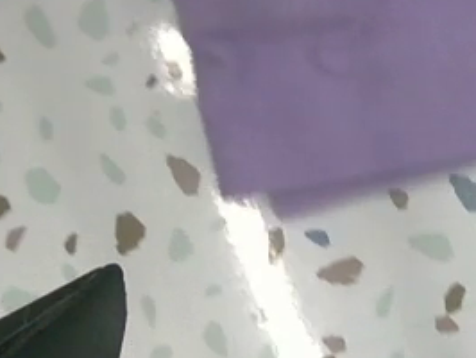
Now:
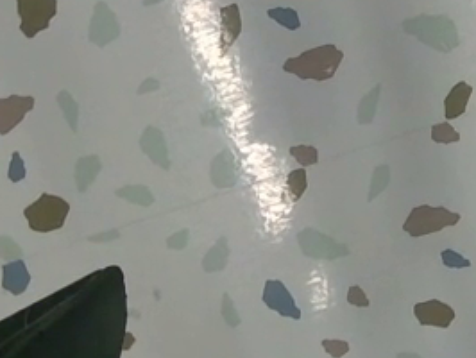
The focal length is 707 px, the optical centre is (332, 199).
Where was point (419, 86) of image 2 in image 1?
[424, 288]
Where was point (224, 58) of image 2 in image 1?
[272, 269]
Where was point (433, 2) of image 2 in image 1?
[431, 224]
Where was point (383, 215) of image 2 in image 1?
out of view
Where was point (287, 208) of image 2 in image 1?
out of view
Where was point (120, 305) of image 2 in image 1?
on the gripper
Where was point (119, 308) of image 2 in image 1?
on the gripper
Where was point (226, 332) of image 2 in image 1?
out of view
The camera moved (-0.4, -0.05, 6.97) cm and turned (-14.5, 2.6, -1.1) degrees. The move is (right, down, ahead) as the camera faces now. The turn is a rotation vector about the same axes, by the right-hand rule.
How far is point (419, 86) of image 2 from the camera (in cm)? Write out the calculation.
Match in image 1: (424, 288)
Lens distortion: small
Corrected for the turn = (424, 288) rotated by (14.5, -2.6, 1.1) degrees = (391, 110)
Shift in x = 391 − 419 = -28 px
Pixels from centre = 391 − 332 = 59 px
Depth = (focal length × move right − pixels from centre × move ahead) / shift = (707 × (-0.4) − 59 × 6.97) / (-28) = (-282.8 − 411.23) / (-28) = -694.03 / (-28) = 24.8 cm
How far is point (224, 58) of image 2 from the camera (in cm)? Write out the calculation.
Match in image 1: (272, 269)
Lens distortion: small
Corrected for the turn = (272, 269) rotated by (14.5, -2.6, 1.1) degrees = (239, 87)
Shift in y = 87 − 58 = 29 px
Pixels from centre = 87 − 199 = -112 px
Depth = (focal length × move down − pixels from centre × move ahead) / shift = (707 × (-0.05) − (-112) × 6.97) / 29 = (-35.35 − (-780.64)) / 29 = 745.29 / 29 = 25.7 cm
